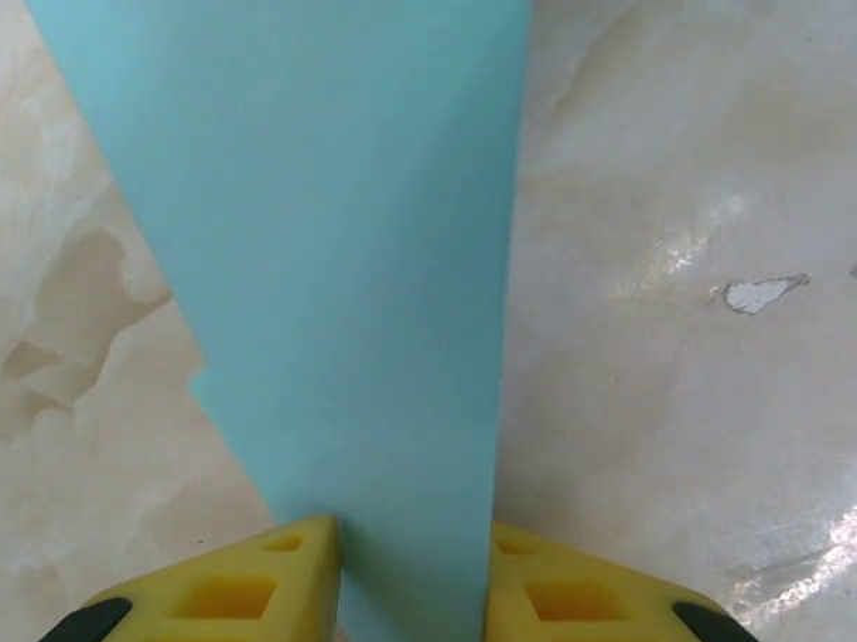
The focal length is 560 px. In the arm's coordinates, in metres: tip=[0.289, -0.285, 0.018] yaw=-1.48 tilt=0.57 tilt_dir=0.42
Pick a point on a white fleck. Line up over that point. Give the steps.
White fleck: at (761, 293)
Where the gripper would land: (400, 547)
Offset right in the image ≈ 0.057 m
Offset up in the image ≈ 0.042 m
Image right, in the arm's axes = (cos(yaw), sin(yaw)) = (cos(-1.48), sin(-1.48)) = (0.091, -0.996)
Image up, in the arm's axes = (-sin(yaw), cos(yaw)) = (0.996, 0.091)
Move = offset right × image right + offset up × image up = 0.057 × (0.091, -0.996) + 0.042 × (0.996, 0.091) = (0.047, -0.053) m
Target = tip + move = (0.289, -0.285) + (0.047, -0.053) = (0.336, -0.338) m
Distance to move = √(0.047² + (-0.053)²) = 0.071 m
Lined up already (within 0.02 m)? 0.071 ≥ 0.02, so no
